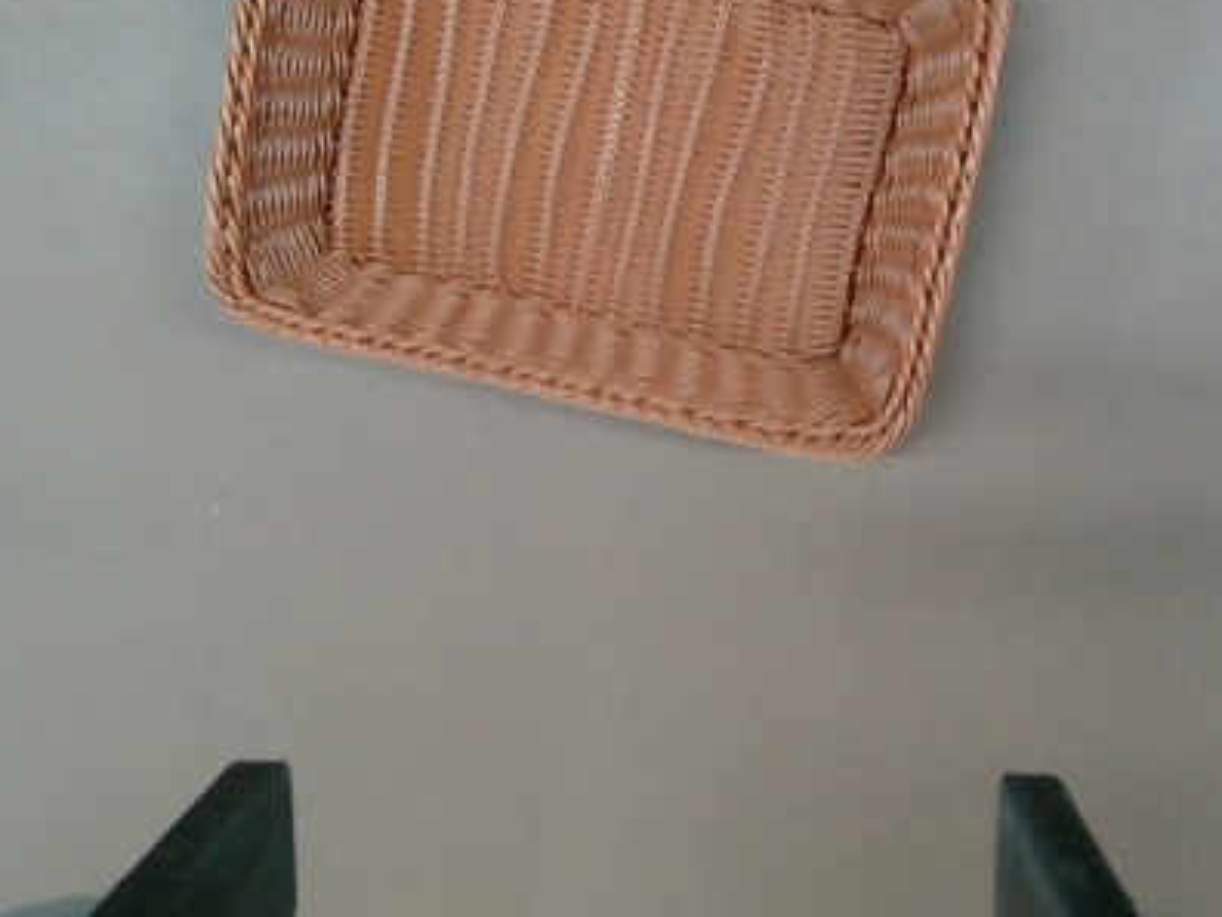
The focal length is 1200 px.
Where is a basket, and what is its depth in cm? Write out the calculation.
Pixel: (600, 128)
Endpoints: (232, 44), (963, 212)
Span in pixels = sqrt((963 - 232)^2 + (212 - 44)^2) = 750 px
Physical span ≈ 34.5 cm
Depth = focal length * physical span / span in pixels = 1200 * 34.5 / 750 = 55.2 cm
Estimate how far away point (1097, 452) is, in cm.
62.1
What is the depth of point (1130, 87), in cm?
59.4
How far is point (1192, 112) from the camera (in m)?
0.595
